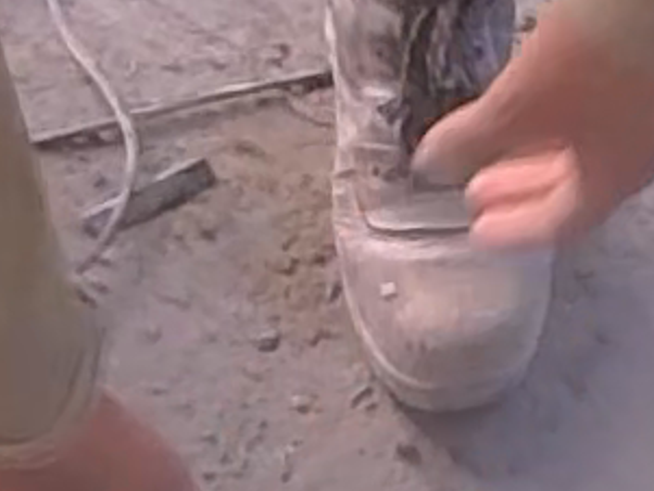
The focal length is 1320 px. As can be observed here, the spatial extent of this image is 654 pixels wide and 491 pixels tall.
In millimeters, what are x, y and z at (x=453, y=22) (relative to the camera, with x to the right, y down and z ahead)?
(60, -107, 624)

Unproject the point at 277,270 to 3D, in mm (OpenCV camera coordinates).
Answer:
(-27, 13, 715)

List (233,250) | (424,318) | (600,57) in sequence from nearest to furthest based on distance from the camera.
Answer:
(600,57), (424,318), (233,250)

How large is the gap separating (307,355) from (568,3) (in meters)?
0.291

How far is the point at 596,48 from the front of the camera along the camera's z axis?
0.448 meters

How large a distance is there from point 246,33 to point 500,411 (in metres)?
0.290

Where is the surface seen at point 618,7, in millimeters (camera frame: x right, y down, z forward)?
(98, -80, 437)

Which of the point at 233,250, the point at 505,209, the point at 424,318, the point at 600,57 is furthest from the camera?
the point at 233,250

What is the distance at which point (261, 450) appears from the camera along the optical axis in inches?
25.95

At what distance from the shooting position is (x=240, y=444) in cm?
65.9

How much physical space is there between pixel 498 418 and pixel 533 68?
24.4cm

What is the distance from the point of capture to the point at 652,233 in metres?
0.728

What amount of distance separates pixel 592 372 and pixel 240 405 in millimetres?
181

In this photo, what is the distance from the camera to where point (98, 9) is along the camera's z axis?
81.5 centimetres

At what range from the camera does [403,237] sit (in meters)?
0.653

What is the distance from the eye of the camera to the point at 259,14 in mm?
812

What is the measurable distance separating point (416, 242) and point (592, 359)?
4.58 inches

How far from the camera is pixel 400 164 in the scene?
649mm

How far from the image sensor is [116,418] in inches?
19.98

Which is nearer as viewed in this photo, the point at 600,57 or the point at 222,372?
the point at 600,57

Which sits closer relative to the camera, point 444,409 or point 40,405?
point 40,405

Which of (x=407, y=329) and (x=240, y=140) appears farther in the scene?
(x=240, y=140)

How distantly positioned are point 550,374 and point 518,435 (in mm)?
39
